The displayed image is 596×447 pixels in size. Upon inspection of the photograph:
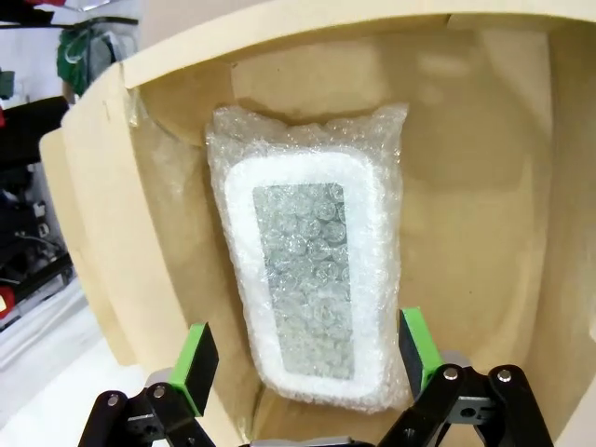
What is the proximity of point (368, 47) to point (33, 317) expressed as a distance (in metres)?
1.681

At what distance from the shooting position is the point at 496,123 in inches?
5.83

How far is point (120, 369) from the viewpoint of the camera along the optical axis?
1.245 m

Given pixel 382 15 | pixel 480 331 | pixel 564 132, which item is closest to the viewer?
pixel 382 15

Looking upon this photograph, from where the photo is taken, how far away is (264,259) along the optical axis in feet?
0.505

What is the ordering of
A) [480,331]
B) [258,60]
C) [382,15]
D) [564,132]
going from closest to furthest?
[382,15] → [564,132] → [258,60] → [480,331]

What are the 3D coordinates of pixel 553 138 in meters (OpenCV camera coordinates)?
(0.134, -0.048, 0.139)

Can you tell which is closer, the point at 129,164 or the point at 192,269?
the point at 129,164

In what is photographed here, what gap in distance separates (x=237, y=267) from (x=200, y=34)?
0.349 ft

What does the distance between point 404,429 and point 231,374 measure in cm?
13.0

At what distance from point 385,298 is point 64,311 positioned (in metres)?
1.605

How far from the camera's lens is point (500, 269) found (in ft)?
0.579

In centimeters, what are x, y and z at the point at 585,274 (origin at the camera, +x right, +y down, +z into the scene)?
(13.1, 2.1, 11.5)

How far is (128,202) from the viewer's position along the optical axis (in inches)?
5.49

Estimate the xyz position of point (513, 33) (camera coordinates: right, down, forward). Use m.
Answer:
(0.107, -0.098, 0.126)

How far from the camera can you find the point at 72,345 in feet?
3.567

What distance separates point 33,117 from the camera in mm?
891

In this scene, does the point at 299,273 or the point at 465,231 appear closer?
the point at 299,273

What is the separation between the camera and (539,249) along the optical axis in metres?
0.164

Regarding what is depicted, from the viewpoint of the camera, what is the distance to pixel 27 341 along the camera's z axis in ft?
3.390

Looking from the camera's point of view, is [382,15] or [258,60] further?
[258,60]

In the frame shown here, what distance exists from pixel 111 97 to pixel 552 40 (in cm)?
20.9

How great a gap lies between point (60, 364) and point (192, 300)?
1279 millimetres
